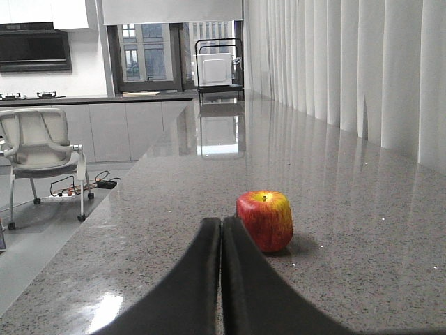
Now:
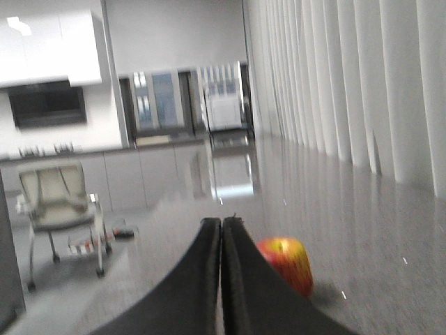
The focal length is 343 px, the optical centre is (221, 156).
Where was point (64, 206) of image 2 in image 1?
[46, 152]
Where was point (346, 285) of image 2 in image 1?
[324, 238]
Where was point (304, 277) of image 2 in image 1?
[285, 226]
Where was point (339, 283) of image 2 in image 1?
[318, 235]
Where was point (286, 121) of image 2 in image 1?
[277, 84]
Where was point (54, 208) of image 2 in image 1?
[36, 153]
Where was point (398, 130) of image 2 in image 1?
[389, 97]
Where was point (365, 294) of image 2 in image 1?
[342, 246]
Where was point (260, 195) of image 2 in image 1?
[246, 153]
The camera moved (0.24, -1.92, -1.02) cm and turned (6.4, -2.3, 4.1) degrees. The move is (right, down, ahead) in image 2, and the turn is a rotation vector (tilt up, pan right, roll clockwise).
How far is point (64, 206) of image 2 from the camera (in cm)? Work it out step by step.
Same point in image 1: (46, 152)
Lens distortion: small
Without the rotation = (46, 152) rotated by (-6.4, 2.3, -4.1) degrees = (63, 202)
Disparity in y = 202 - 206 = -4 px, too small to triangulate
Depth ≈ 256.6 cm
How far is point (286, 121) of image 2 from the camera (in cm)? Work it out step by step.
Same point in image 1: (277, 84)
Lens distortion: small
Without the rotation = (277, 84) rotated by (-6.4, 2.3, -4.1) degrees = (286, 119)
Disparity in y = 119 - 121 = -2 px, too small to triangulate
Depth ≈ 233.6 cm
